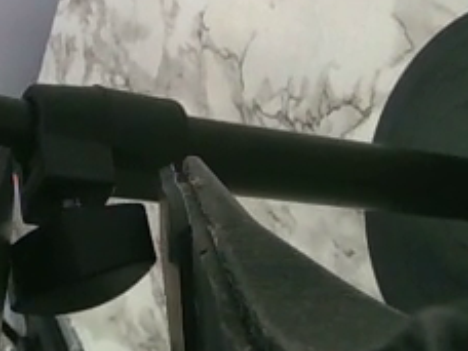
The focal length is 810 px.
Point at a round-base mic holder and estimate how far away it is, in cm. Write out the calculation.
Pixel: (91, 251)
Opposite edges: (12, 268), (152, 248)
Span in the image = √((152 − 12)² + (268 − 248)²) = 141 px
Actual span ≈ 2.5 cm
Distance from the camera = focal length × actual span ÷ span in the image = 810 × 2.5 ÷ 141 = 14.4 cm
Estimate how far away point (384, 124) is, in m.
0.24
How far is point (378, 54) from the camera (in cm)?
28.8
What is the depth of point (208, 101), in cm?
39.7
